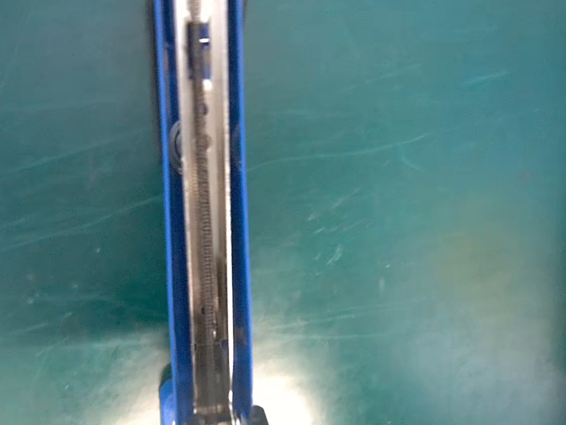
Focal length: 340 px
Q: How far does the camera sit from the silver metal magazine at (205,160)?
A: 3.8 inches.
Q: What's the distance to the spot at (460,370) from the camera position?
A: 6.2 inches.
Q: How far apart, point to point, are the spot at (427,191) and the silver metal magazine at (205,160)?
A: 3.6 inches.
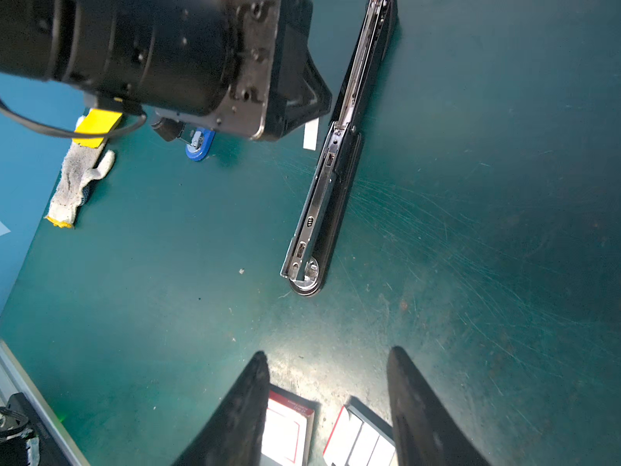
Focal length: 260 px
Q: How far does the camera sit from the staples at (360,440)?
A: 8.0 inches.
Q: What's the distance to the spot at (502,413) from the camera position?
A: 6.7 inches.
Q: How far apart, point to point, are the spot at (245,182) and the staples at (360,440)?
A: 9.9 inches.
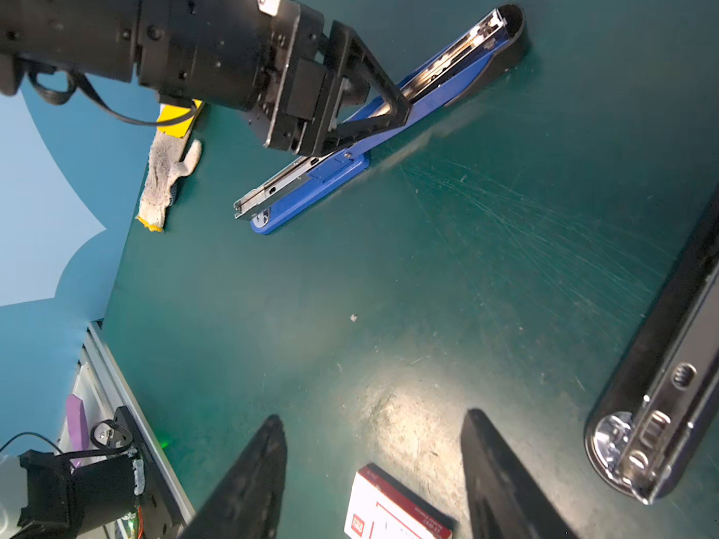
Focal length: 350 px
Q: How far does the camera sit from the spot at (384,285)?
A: 10.5 inches.
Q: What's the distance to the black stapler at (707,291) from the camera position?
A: 5.4 inches.
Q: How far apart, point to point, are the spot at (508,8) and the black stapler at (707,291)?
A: 7.0 inches.
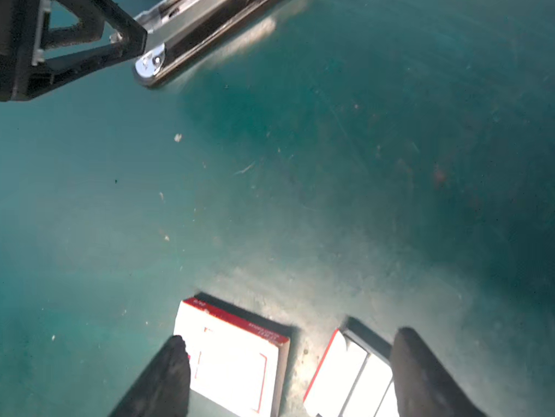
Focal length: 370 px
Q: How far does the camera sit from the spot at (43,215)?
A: 12.3 inches.
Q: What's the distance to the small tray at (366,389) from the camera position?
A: 7.4 inches.
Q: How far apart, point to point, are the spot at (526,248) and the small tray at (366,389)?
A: 3.7 inches.
